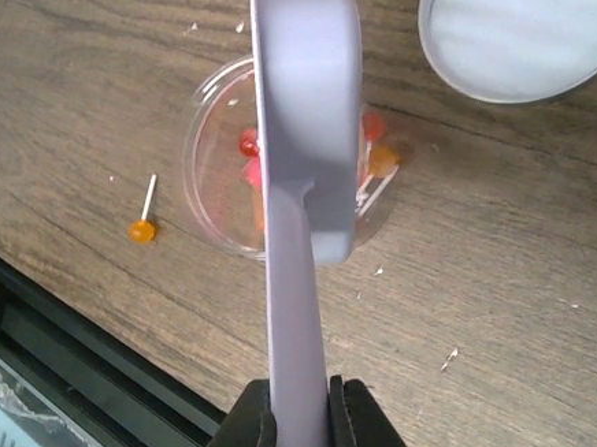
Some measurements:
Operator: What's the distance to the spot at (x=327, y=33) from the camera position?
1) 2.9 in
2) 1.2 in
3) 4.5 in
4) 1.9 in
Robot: 3
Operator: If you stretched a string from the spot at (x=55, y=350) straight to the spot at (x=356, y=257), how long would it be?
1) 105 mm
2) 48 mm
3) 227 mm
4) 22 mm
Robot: 3
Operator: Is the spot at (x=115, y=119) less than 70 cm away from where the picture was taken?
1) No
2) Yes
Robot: 2
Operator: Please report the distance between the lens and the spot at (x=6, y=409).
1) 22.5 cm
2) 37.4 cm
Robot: 2
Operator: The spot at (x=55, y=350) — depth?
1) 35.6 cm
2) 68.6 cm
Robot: 1
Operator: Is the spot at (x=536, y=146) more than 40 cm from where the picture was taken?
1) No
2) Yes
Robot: 1
